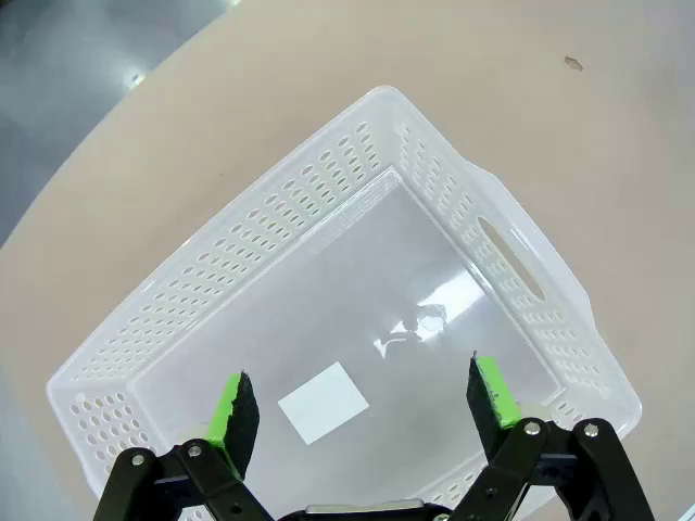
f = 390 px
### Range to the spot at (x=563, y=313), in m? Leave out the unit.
0.171

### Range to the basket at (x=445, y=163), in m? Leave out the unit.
0.185

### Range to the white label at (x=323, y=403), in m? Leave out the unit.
0.246

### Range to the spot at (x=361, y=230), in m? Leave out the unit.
0.252

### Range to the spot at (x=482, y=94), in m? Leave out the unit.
0.246

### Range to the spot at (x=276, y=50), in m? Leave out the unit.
0.276

